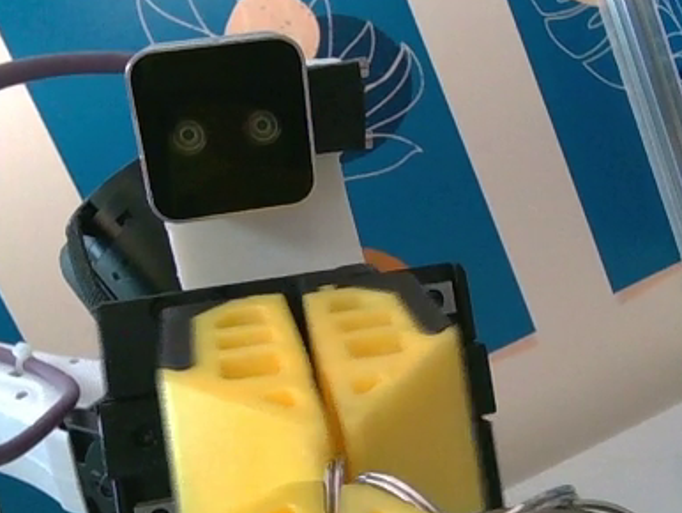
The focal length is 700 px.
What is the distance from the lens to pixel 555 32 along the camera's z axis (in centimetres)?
80.4

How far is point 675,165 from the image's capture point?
82.4 centimetres

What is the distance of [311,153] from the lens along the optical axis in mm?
173

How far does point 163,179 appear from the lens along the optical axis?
16.7cm

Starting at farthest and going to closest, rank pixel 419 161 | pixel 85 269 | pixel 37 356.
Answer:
pixel 419 161, pixel 37 356, pixel 85 269

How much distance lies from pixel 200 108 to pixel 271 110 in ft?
0.055

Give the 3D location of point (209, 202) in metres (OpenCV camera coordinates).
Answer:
(-0.032, -0.013, 0.171)

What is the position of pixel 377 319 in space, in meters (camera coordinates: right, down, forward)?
(0.007, 0.013, 0.139)

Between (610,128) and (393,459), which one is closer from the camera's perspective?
(393,459)

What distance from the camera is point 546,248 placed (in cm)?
83.4

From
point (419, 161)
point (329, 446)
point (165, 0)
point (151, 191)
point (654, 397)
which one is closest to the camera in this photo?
point (329, 446)

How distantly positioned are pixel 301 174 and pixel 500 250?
0.679 m

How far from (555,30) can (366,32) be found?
0.221 metres

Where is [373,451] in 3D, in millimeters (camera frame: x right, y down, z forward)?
(5, 28, 99)

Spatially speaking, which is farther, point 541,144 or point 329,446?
point 541,144

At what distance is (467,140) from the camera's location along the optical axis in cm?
80.2

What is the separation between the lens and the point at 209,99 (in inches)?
6.43

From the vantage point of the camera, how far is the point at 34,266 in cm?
73.7

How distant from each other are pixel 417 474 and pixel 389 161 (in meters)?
0.699

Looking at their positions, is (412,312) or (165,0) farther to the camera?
(165,0)

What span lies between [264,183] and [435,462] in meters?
0.087

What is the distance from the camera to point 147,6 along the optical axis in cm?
72.6

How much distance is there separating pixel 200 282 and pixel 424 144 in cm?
64.1
